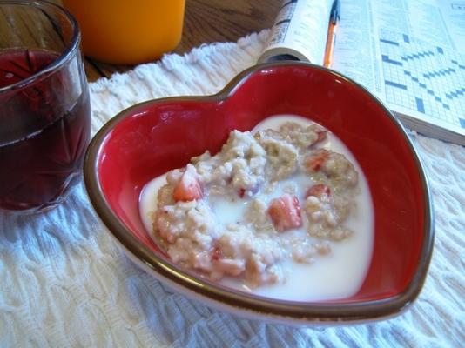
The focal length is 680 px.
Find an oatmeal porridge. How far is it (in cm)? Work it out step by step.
Location: (268, 210)
Edge pixels: (141, 207), (371, 214)
Size in pixels = sqrt((371 - 141)**2 + (214 - 207)**2) = 230 px
Actual size ~ 10.7 cm
Depth = focal length * actual size / size in pixels = 680 * 10.7 / 230 = 31.6 cm
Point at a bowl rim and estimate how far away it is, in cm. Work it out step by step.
Location: (240, 297)
Edge pixels: (84, 166), (421, 286)
Size in pixels = sqrt((421 - 84)**2 + (286 - 166)**2) = 358 px
Actual size ~ 13.7 cm
Depth = focal length * actual size / size in pixels = 680 * 13.7 / 358 = 26.0 cm
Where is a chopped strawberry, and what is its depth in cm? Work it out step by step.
Location: (285, 212)
Edge pixels: (282, 195), (287, 229)
Size in pixels = sqrt((287 - 282)**2 + (229 - 195)**2) = 34 px
Actual size ~ 1.6 cm
Depth = focal length * actual size / size in pixels = 680 * 1.6 / 34 = 32.0 cm
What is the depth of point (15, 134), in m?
0.302
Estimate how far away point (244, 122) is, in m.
0.370
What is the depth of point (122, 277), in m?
0.310
